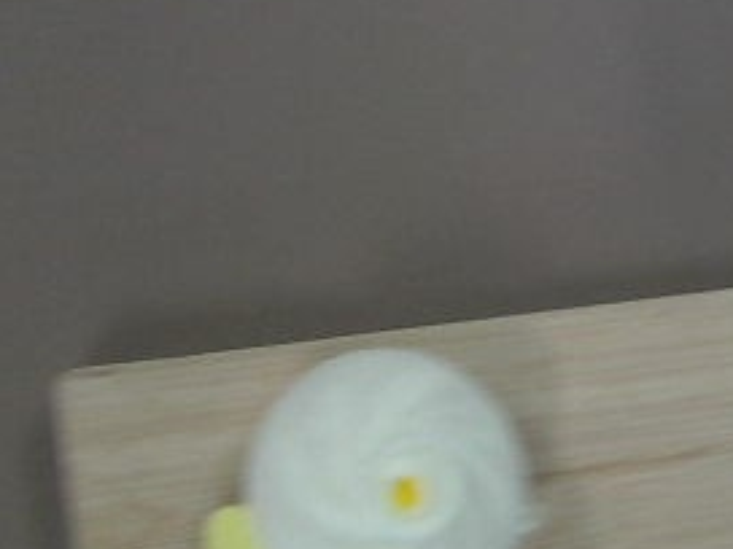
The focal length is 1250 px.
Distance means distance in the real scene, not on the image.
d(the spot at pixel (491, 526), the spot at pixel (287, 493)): 42 mm
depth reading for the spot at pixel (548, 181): 317 mm
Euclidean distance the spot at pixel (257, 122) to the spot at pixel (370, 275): 47 mm
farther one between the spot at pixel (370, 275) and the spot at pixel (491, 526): the spot at pixel (370, 275)
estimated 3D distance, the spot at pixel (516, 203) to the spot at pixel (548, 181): 10 mm
